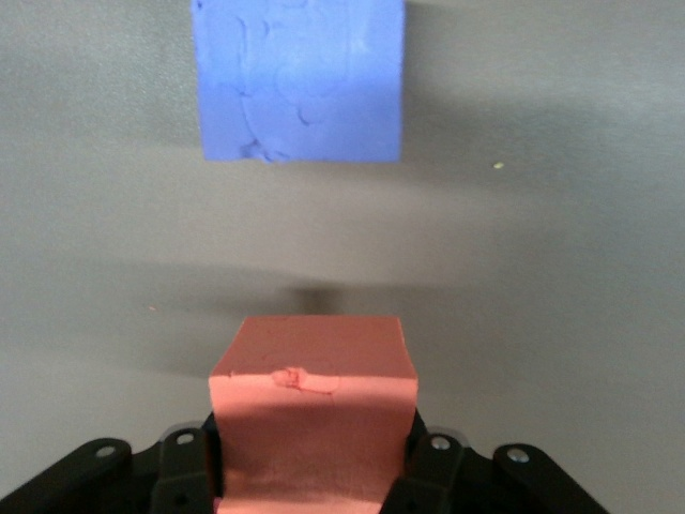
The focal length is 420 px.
**please estimate depth for the spot at pixel (168, 89)**
7.0 in

**Work out how far the spot at pixel (170, 396) is from the spot at pixel (520, 118).**
9.1 in

**What's the distance from my viewpoint to the spot at pixel (180, 417)?**
9.5 in

**Identify whichever of the spot at pixel (170, 396) and the spot at pixel (520, 118) lies farther from the camera.**
The spot at pixel (170, 396)

**What's the distance from my viewpoint to the spot at pixel (295, 157)?**
5.2 in

